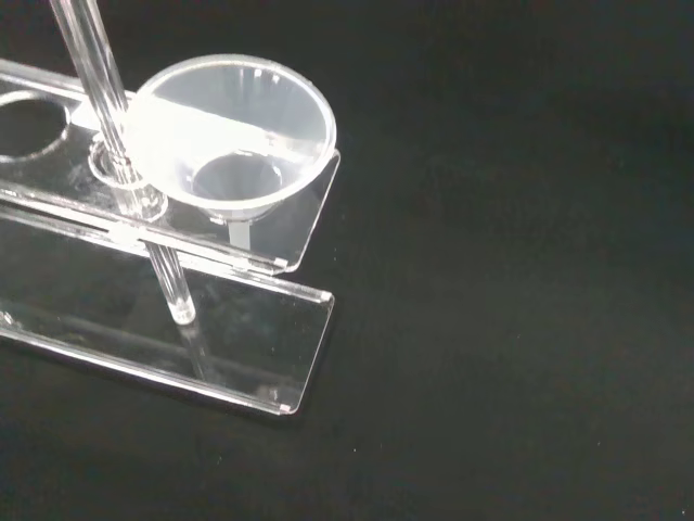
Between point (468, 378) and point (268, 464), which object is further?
point (468, 378)

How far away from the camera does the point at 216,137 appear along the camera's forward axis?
32.6 cm

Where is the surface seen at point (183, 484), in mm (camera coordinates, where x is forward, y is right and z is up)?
(415, -103, -139)

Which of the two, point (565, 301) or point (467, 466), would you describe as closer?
point (467, 466)

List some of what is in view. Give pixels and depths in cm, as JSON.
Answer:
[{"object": "funnel", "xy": [233, 135], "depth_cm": 32.8}]

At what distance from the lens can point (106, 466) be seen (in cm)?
41.9

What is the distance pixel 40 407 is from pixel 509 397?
31.2 cm

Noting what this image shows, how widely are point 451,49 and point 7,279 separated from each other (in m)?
0.440

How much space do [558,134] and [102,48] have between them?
42.8 cm

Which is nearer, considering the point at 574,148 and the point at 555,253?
the point at 555,253

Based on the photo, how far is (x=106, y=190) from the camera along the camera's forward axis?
317 mm

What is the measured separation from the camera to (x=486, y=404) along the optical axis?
0.453 meters

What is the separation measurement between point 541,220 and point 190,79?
328mm

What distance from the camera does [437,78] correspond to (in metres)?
0.621

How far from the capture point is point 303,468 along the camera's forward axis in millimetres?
424

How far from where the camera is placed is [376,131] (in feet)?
1.912

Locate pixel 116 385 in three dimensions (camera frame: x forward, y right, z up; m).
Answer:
(0.447, -0.157, -0.083)

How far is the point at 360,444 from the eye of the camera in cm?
43.4
